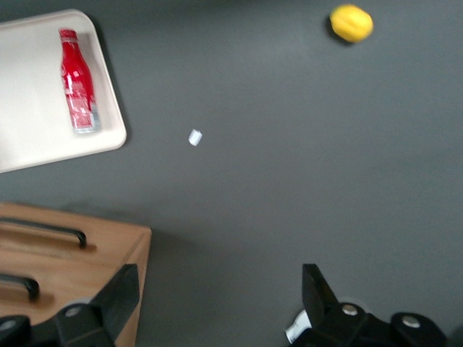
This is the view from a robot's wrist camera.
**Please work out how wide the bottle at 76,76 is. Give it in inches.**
2.0 inches

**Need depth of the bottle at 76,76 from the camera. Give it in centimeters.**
52.9 centimeters

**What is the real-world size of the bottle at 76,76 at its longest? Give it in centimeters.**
19.5 centimeters

